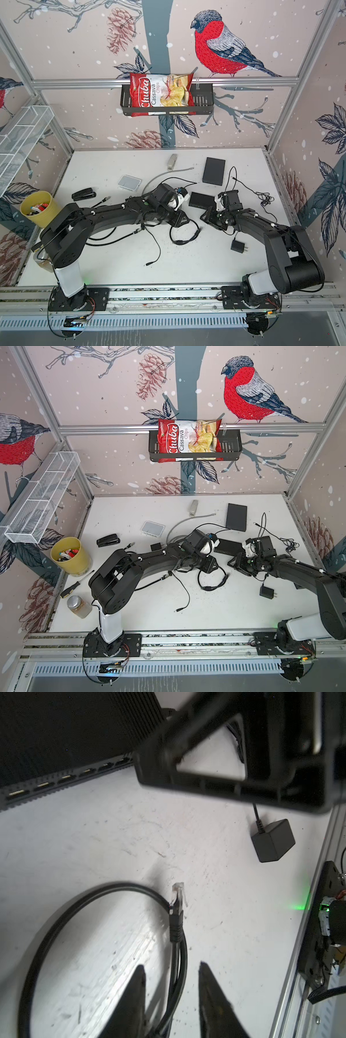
if the hand moves 3.9 inches straight ahead, does it still fall short of the plug @ x=179, y=896 -> No
